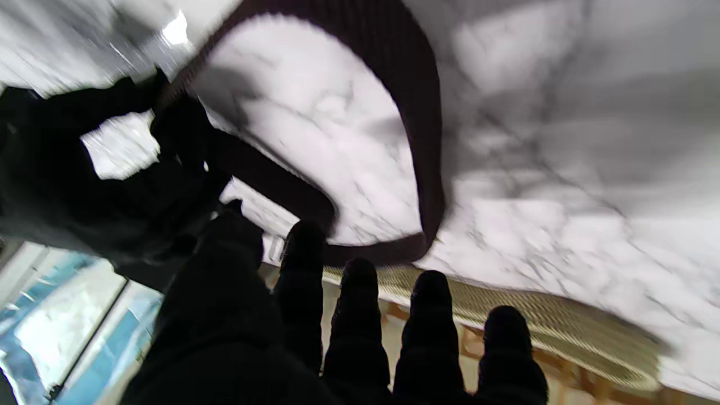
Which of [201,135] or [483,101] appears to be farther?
[201,135]

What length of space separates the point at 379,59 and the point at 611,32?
2.96 inches

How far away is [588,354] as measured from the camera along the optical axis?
0.273 metres

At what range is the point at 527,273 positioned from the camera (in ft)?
0.805

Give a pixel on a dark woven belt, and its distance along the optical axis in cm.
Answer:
(422, 139), 15.5 cm

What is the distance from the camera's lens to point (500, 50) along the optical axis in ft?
0.358

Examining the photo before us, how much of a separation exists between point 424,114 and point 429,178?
47 millimetres

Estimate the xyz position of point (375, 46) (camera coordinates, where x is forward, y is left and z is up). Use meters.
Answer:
(0.124, -0.006, 0.061)

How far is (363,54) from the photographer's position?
0.131 meters

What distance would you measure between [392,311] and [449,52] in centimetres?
66.9

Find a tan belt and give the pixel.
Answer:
(536, 321)

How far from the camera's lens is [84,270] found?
89.41 inches

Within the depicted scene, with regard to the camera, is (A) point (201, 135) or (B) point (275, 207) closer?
(A) point (201, 135)

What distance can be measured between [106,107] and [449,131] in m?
0.179

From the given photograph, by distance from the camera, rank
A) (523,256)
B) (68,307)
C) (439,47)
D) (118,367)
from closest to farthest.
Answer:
(439,47)
(523,256)
(118,367)
(68,307)

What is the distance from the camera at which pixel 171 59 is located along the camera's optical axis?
0.194 meters

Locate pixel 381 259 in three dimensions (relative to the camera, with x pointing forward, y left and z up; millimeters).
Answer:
(317, -22, -59)

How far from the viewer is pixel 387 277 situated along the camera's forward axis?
13.75 inches

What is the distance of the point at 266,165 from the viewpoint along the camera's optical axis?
9.86 inches

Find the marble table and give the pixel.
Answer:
(564, 167)
